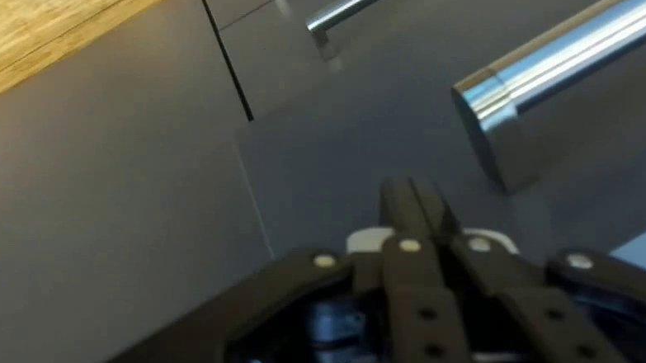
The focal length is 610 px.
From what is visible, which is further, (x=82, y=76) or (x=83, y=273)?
(x=82, y=76)

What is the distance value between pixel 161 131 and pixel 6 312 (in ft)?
0.619

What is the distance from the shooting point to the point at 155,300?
347 millimetres

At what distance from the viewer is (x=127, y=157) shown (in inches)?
20.00

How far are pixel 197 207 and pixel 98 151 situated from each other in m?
0.191

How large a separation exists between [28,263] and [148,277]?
5.43 inches

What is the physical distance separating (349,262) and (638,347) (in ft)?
0.177

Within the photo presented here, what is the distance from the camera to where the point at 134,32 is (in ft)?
2.590

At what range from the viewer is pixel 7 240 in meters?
0.487

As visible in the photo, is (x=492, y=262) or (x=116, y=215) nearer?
(x=492, y=262)

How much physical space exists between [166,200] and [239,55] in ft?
0.656

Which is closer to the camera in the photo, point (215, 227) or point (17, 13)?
point (215, 227)

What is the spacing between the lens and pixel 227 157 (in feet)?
1.424

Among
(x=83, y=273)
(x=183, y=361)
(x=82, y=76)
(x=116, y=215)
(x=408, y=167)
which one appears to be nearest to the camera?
(x=183, y=361)

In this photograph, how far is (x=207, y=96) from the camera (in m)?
0.528

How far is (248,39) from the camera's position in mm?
595

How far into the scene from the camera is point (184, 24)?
28.10 inches

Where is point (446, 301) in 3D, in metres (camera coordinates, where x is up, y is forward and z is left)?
(-0.020, 0.102, -0.020)

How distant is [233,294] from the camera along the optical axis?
0.109 m

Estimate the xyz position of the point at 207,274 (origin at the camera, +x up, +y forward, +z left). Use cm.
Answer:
(-5.2, 34.4, 6.6)

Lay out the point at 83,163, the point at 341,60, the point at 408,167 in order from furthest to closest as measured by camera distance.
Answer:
the point at 83,163 > the point at 341,60 > the point at 408,167

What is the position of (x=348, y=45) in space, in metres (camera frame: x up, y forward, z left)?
(0.110, 0.487, -0.020)

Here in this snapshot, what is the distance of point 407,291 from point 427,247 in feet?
0.078
